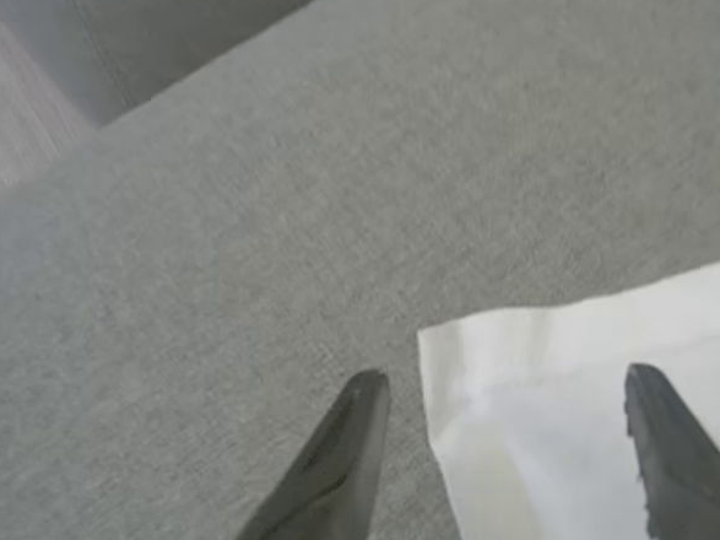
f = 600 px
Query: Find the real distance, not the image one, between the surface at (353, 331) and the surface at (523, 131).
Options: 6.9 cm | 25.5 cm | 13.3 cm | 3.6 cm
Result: 6.9 cm
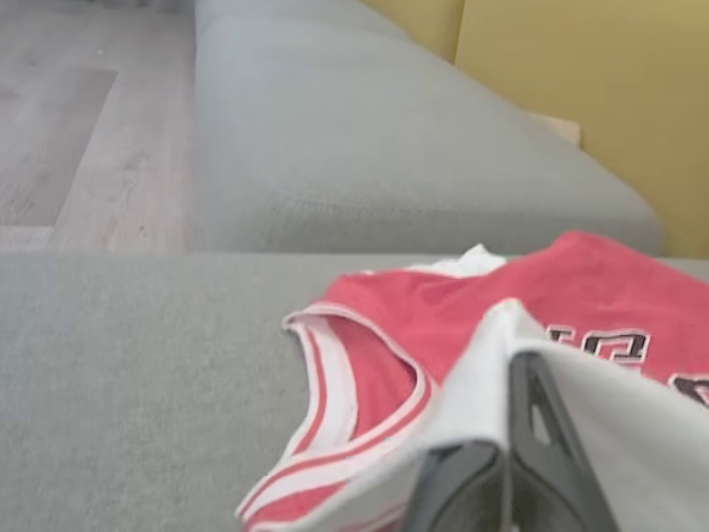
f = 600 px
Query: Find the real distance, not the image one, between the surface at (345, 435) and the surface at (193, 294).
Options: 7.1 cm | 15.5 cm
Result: 15.5 cm
